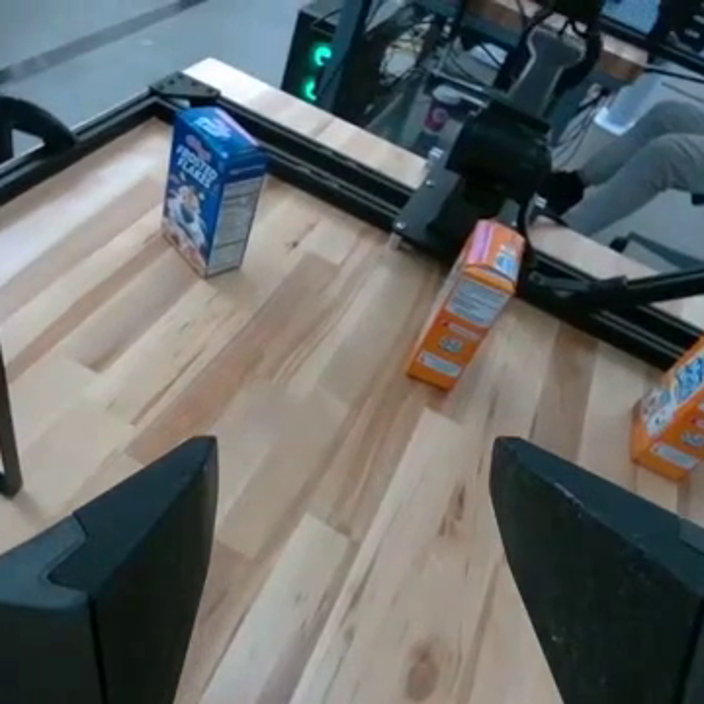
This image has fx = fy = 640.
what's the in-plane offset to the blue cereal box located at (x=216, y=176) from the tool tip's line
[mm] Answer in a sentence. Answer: The planar move that aligns the end effector with the blue cereal box located at (x=216, y=176) is 82 millimetres left and 19 millimetres up.
